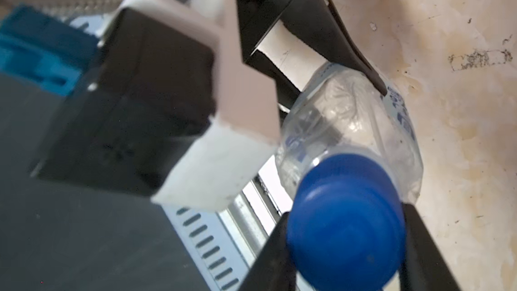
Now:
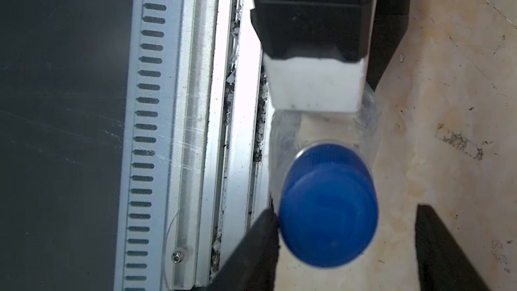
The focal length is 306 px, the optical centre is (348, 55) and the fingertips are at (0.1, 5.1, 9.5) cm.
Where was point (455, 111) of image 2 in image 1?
[456, 34]
